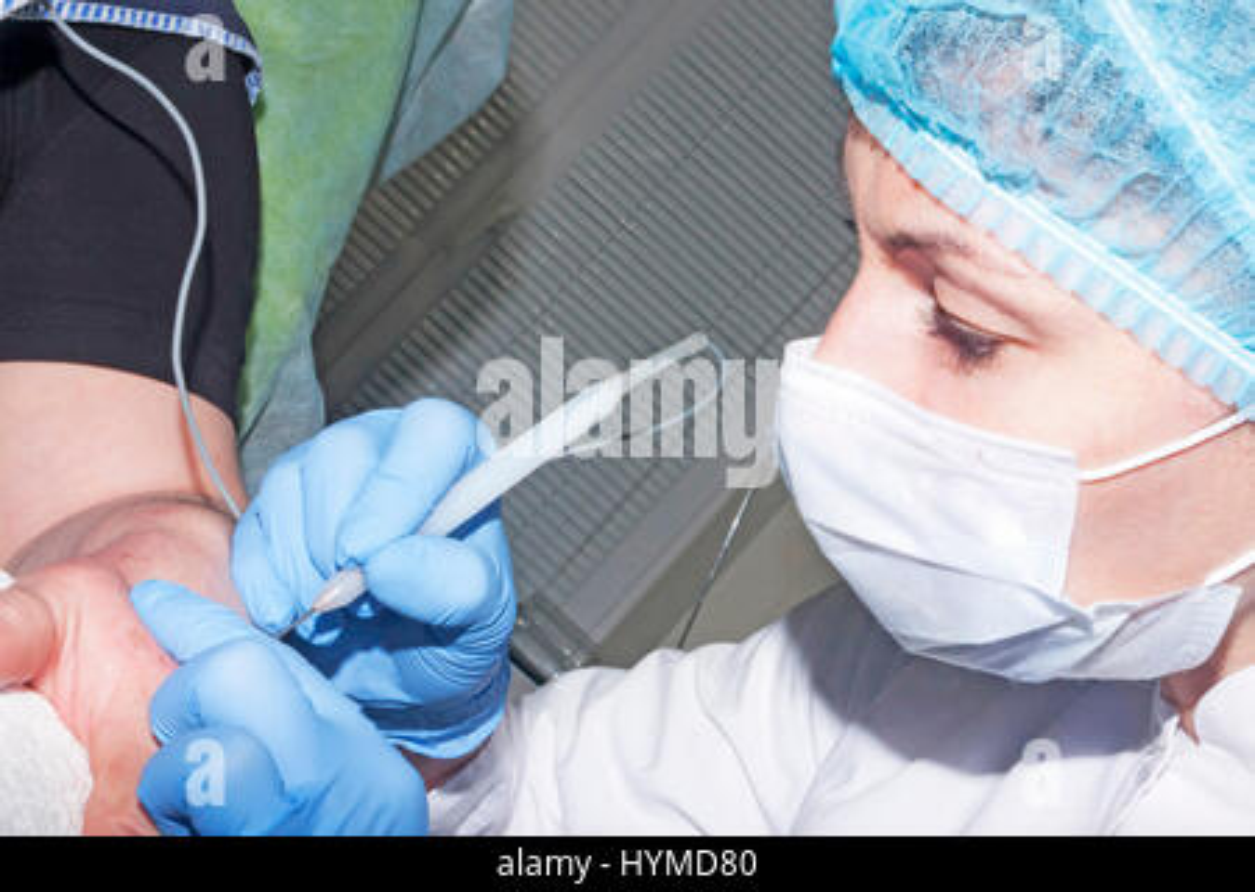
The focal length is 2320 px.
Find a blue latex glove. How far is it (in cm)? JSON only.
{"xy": [408, 572], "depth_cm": 71.6}
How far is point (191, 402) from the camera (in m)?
0.81
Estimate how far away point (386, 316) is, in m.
1.03
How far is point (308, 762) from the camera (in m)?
0.69
